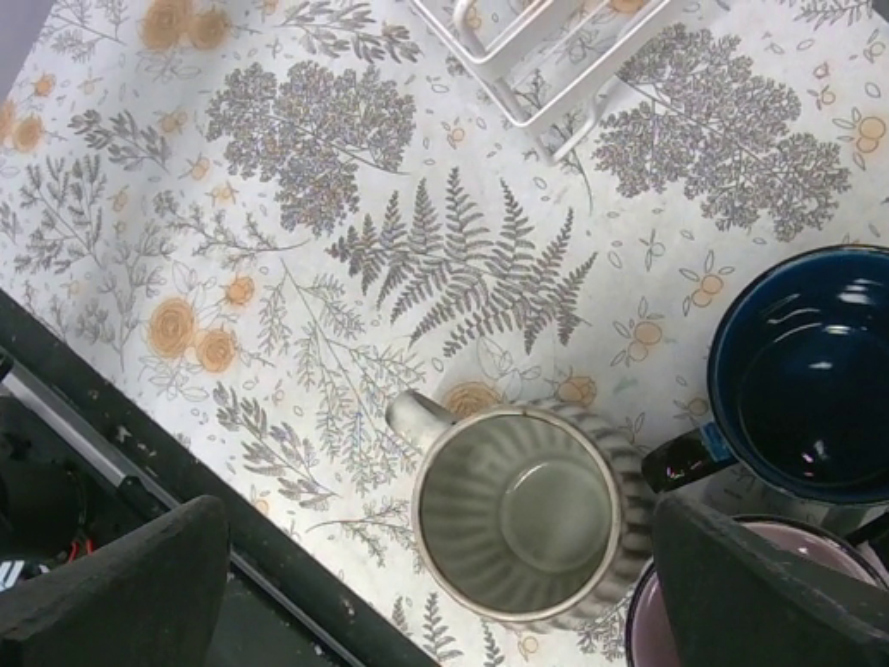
> To get the ribbed grey-white ceramic mug located at <530, 499> over to the navy mug located at <853, 373>, would it have to go right or left in the image? Return JSON.
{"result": "right"}
> The dish rack located at <561, 38> is the destination. Which way should the navy mug located at <853, 373> be pushed: left or right? Return JSON.
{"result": "left"}
